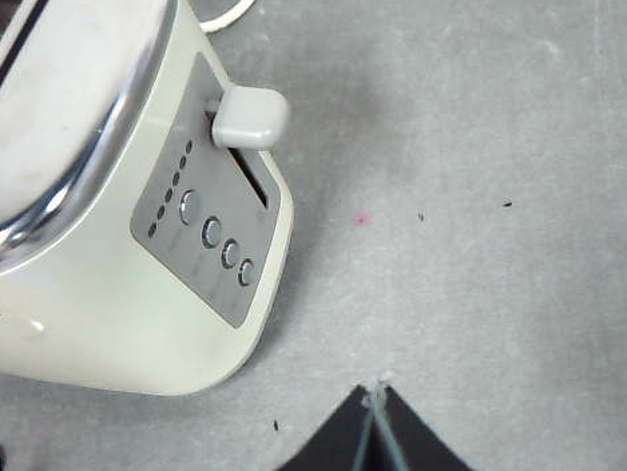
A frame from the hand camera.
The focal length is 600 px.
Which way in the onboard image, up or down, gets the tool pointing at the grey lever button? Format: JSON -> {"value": "up"}
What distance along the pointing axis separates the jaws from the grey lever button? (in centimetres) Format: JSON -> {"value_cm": 13.7}
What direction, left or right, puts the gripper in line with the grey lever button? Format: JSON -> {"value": "left"}
